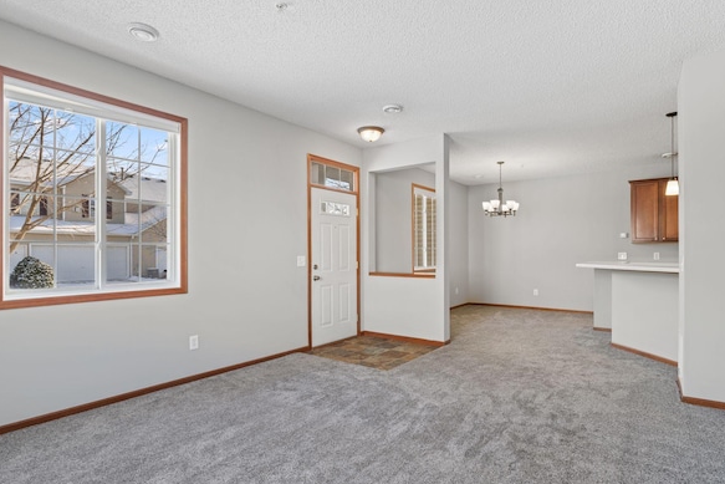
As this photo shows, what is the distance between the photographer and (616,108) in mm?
4212

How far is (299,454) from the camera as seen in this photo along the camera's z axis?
2.39 meters

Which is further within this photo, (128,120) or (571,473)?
(128,120)

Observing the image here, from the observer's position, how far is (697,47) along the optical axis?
2.94m

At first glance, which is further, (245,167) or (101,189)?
(245,167)

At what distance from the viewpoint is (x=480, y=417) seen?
286cm

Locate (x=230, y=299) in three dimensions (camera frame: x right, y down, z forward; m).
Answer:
(-1.34, 0.59, 4.11)

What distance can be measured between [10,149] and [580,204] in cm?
818

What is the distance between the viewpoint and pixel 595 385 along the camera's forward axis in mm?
3513

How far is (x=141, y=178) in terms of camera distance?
3.60 m

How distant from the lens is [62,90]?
3045 mm

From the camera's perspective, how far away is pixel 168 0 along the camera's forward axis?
8.24ft

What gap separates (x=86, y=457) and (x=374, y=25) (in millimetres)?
3271

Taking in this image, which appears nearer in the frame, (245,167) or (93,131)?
(93,131)

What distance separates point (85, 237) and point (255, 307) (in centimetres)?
170

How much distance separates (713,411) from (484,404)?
1.67 m

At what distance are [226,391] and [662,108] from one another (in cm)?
523

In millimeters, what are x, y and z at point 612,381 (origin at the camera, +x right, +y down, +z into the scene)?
(2320, 1293, 3608)

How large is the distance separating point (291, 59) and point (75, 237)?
7.26ft

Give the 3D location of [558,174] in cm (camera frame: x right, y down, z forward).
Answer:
(384, -131, 768)

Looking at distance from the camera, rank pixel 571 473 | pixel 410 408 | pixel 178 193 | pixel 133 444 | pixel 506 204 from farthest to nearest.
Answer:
pixel 506 204, pixel 178 193, pixel 410 408, pixel 133 444, pixel 571 473

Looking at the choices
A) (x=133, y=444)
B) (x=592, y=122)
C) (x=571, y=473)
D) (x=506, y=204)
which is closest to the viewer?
(x=571, y=473)

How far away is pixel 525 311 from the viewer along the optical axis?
776 centimetres
